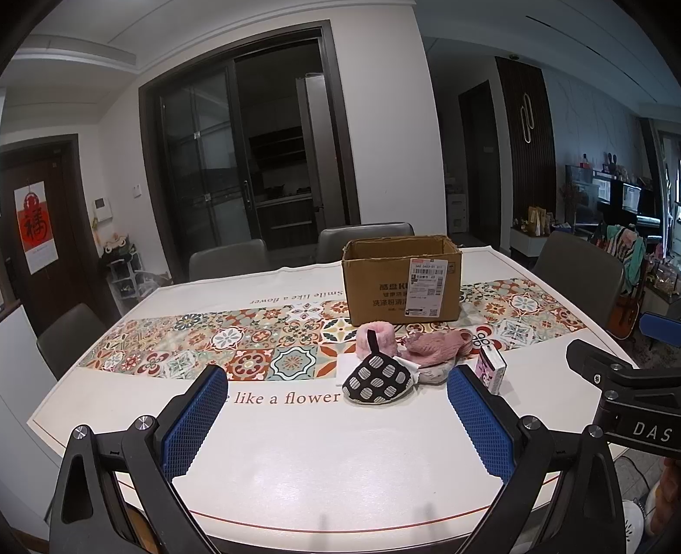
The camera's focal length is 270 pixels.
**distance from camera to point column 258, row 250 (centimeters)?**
101.6 cm

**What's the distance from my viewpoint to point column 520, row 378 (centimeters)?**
34.2 cm

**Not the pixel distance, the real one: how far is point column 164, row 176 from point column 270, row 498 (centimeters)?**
222.1 cm

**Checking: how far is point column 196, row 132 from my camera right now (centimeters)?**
157.2 cm

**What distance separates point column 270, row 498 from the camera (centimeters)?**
22.9 cm

